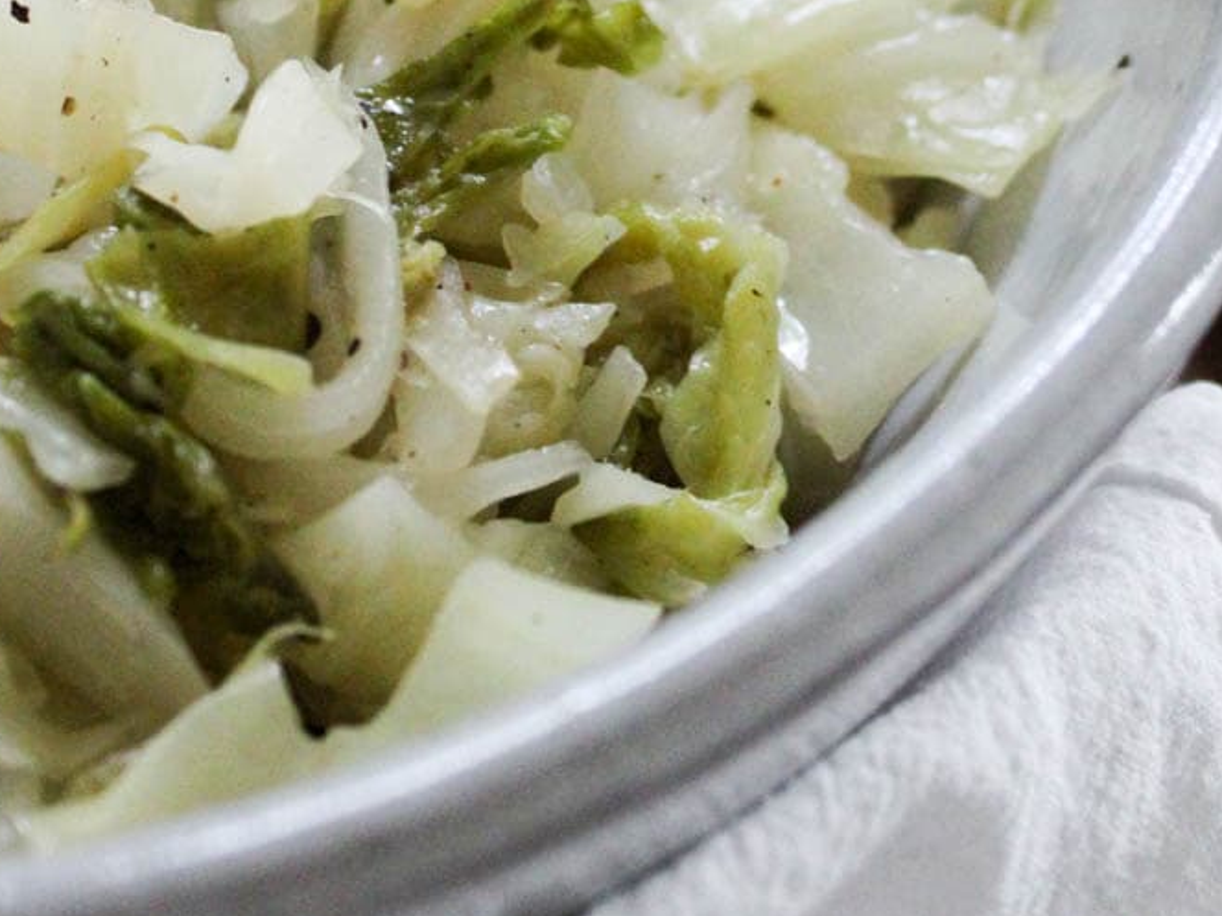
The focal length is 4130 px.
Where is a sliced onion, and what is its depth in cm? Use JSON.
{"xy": [364, 338], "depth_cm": 52.6}
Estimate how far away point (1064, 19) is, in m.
0.607
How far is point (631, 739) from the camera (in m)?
0.449
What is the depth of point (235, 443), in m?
0.519
